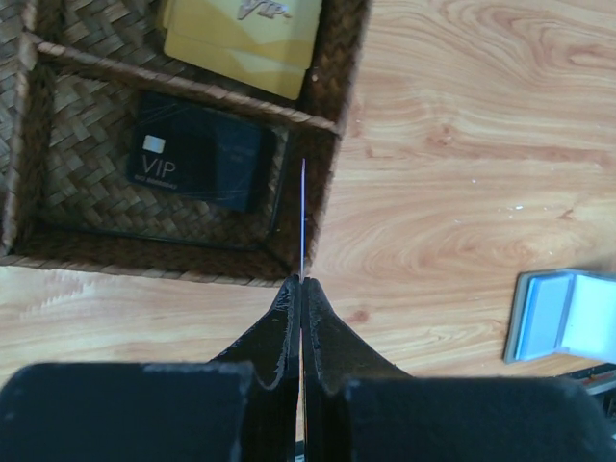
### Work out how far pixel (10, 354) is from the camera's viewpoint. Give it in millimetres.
Somewhere near 263 mm.

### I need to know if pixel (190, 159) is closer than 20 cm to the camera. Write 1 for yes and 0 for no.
0

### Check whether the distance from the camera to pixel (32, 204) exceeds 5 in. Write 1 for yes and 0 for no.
1

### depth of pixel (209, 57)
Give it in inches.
It's 9.6 in away.

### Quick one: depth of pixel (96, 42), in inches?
I'd estimate 9.5 in.

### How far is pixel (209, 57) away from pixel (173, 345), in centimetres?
Estimated: 20.0 cm.

